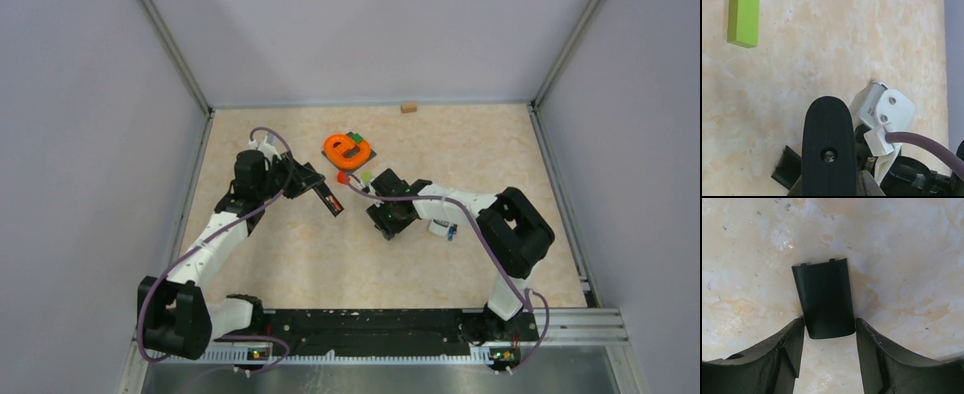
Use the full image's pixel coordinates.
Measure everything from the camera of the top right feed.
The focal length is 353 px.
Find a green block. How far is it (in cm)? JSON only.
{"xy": [743, 16], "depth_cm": 32.2}
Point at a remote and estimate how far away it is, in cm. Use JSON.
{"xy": [828, 155], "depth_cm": 10.0}
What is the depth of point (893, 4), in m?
0.58
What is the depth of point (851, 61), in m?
0.49
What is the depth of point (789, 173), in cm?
38.3
